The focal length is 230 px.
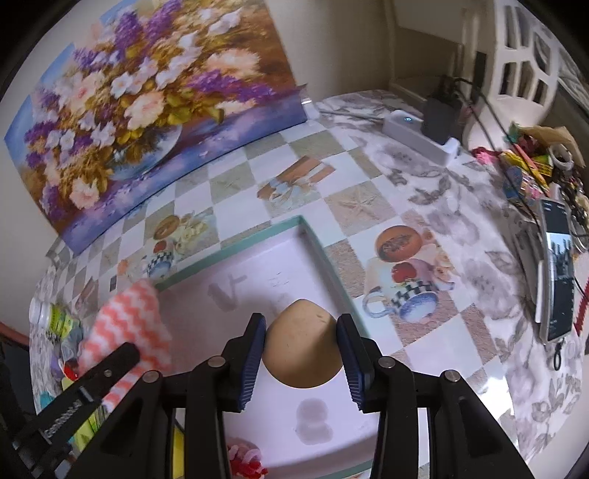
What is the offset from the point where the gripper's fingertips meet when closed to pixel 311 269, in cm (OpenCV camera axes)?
(1.2, -2.7, 9.0)

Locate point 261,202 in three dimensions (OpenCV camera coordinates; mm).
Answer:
(-46, -71, 271)

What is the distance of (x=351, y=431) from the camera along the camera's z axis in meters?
0.148

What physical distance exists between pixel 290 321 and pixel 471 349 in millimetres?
180

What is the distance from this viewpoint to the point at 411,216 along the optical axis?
0.738 ft

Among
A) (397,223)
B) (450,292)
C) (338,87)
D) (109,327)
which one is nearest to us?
(109,327)

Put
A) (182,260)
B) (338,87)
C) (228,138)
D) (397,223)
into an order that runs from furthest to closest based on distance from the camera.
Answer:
(338,87)
(228,138)
(182,260)
(397,223)

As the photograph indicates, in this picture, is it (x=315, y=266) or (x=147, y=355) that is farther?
(x=315, y=266)

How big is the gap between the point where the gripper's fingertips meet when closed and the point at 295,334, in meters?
0.023

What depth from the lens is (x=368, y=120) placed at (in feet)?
1.031

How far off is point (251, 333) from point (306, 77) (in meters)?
0.468

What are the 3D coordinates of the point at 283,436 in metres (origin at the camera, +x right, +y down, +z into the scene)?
(-0.013, 0.156, 0.155)

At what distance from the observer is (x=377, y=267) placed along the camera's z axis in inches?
8.26

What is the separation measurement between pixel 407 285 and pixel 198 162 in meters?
0.359

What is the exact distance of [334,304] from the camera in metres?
0.199

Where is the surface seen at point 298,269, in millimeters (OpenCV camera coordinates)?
(0, 10, 222)

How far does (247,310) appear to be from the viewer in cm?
21.3

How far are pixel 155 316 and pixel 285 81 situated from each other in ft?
1.205

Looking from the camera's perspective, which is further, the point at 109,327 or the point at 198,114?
the point at 198,114

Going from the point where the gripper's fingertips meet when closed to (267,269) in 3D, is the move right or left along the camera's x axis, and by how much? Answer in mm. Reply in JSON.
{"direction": "left", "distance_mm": 33}

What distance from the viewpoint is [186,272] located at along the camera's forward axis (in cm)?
23.1

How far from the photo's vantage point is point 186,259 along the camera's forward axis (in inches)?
10.17

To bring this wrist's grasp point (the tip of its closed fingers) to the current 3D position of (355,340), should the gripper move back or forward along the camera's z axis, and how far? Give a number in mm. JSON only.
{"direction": "back", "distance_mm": 42}

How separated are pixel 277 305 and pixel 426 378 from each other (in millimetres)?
159

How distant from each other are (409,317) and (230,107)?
375mm

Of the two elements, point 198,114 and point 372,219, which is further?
point 198,114

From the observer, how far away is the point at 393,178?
0.827 ft
